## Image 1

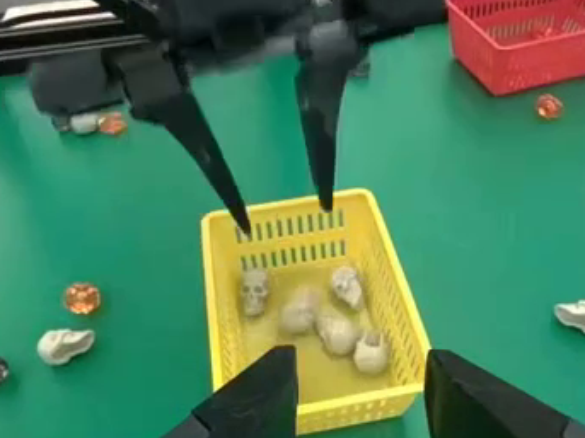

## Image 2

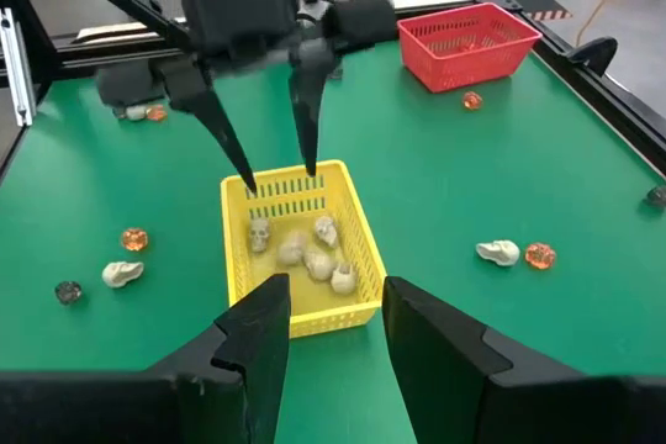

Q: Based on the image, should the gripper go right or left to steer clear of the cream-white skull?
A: right
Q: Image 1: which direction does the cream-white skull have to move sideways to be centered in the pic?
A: right
